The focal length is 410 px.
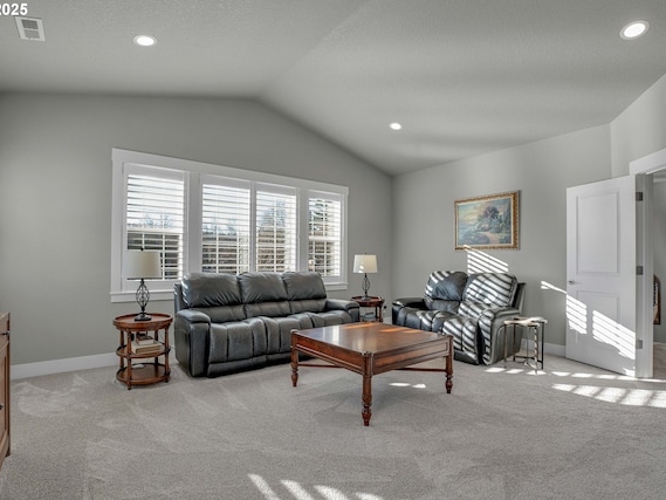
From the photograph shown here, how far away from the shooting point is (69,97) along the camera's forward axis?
14.1 ft

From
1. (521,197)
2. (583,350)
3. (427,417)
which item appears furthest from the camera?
(521,197)

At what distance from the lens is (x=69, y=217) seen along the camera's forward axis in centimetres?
427

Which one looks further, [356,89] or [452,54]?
[356,89]

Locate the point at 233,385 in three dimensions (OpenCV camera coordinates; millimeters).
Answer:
(-886, 1215, 3700)

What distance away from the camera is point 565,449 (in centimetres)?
239

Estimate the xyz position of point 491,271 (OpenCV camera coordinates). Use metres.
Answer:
(2.18, 0.29, 5.55)

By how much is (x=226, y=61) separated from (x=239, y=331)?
269 cm

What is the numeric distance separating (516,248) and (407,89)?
2464 mm

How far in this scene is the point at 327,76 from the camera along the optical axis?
4604mm

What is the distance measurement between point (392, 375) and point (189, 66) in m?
3.63

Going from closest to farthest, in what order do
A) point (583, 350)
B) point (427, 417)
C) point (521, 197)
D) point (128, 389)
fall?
point (427, 417)
point (128, 389)
point (583, 350)
point (521, 197)

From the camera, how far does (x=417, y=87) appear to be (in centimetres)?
442

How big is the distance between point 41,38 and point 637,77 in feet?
16.3

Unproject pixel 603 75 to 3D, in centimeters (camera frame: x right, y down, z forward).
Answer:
(247, -159, 364)

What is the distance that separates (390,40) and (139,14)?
6.70 feet

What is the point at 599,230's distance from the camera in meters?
4.20

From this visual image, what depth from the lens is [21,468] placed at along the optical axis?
2.30 m

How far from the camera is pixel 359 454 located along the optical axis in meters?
2.38

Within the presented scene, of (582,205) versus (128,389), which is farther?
(582,205)

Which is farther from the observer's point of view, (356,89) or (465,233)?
(465,233)

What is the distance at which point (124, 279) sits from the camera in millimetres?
4542

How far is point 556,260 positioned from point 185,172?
460cm
